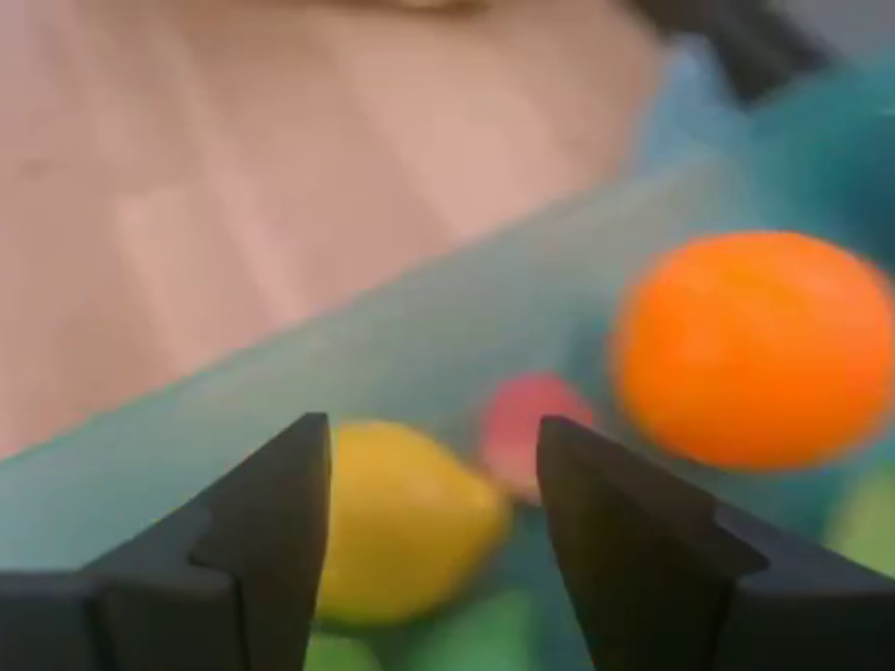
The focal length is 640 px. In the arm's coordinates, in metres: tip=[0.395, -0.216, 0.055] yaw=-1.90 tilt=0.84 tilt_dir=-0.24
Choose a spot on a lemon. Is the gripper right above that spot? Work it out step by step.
Lemon: pixel (420, 513)
Going straight down, the gripper lands at: (430, 486)
Offset right in the image ≈ -0.002 m
Offset up in the image ≈ -0.005 m
Image right, in the arm's axes = (cos(yaw), sin(yaw)) = (cos(-1.90), sin(-1.90)) = (-0.323, -0.946)
Image up, in the arm's axes = (-sin(yaw), cos(yaw)) = (0.946, -0.323)
Move = offset right × image right + offset up × image up = -0.002 × (-0.323, -0.946) + (-0.005) × (0.946, -0.323) = (-0.004, 0.004) m
New position = tip + move = (0.395, -0.216) + (-0.004, 0.004) = (0.391, -0.212) m
Length of the move = √((-0.004)² + 0.004²) = 0.006 m
Lined up (within 0.02 m)? 0.006 < 0.02, so yes
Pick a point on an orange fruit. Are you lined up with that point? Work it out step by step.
Orange fruit: pixel (763, 347)
Going straight down, the gripper lands at: (430, 486)
Offset right in the image ≈ 0.067 m
Offset up in the image ≈ 0.025 m
Image right, in the arm's axes = (cos(yaw), sin(yaw)) = (cos(-1.90), sin(-1.90)) = (-0.323, -0.946)
Image up, in the arm's axes = (-sin(yaw), cos(yaw)) = (0.946, -0.323)
Move = offset right × image right + offset up × image up = 0.067 × (-0.323, -0.946) + 0.025 × (0.946, -0.323) = (0.002, -0.071) m
New position = tip + move = (0.395, -0.216) + (0.002, -0.071) = (0.397, -0.287) m
Length of the move = √(0.002² + (-0.071)²) = 0.071 m
Lined up (within 0.02 m)? 0.071 ≥ 0.02, so no
